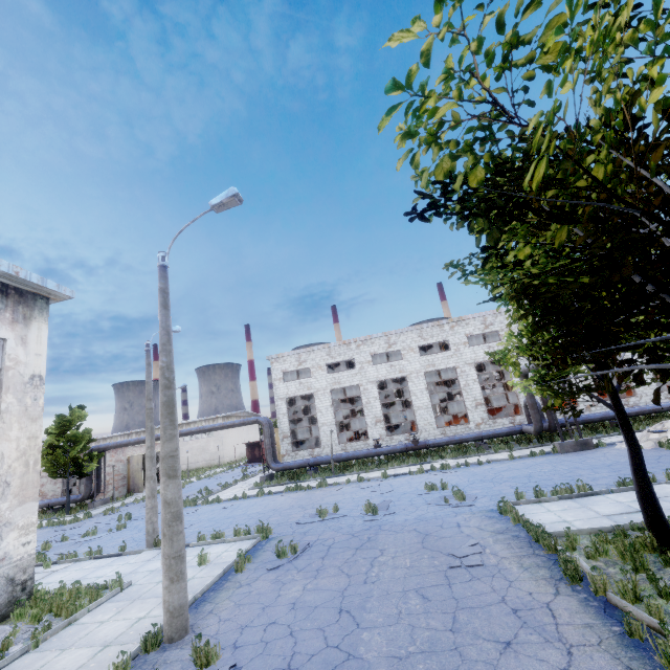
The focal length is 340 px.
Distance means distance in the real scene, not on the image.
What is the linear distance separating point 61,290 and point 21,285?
3.58 ft

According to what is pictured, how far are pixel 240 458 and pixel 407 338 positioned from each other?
42451 mm

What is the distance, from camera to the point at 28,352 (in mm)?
11328

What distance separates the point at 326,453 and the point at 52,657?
24916 millimetres

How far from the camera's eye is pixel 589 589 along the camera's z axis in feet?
20.4

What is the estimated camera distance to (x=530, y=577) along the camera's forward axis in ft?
22.9

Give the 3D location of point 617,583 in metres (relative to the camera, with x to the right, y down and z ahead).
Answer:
(4.86, 4.28, 5.77)

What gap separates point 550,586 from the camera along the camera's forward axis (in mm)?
6527

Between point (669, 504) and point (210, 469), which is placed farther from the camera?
point (210, 469)

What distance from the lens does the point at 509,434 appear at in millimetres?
24750

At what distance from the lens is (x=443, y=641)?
18.1 feet

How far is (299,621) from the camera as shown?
6809 mm

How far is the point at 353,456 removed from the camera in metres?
26.3

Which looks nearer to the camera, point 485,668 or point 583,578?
point 485,668

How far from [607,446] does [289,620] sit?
20.1 meters

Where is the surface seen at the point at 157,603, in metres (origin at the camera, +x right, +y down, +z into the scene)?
(-4.62, 6.99, 8.72)

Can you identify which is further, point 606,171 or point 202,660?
point 202,660

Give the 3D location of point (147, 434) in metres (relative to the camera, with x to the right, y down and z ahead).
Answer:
(-8.41, 4.47, 14.98)

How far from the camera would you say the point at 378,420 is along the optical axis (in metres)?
30.9

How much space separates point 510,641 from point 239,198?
10896 mm

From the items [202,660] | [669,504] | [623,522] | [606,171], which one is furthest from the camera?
[669,504]

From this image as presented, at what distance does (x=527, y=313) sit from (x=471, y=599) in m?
5.65

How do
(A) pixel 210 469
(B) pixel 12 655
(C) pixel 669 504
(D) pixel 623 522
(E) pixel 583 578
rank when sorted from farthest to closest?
(A) pixel 210 469, (C) pixel 669 504, (D) pixel 623 522, (B) pixel 12 655, (E) pixel 583 578
